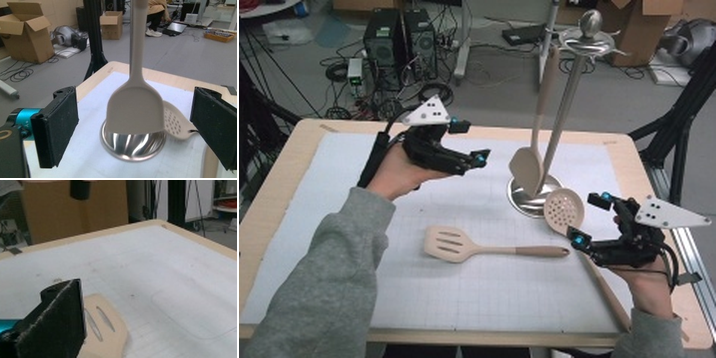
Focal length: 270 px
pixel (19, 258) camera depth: 648 millimeters
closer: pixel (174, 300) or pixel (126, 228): Pixel (174, 300)
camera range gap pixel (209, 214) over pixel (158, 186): 977 millimeters
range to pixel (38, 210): 1952 millimeters
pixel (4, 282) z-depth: 551 millimeters
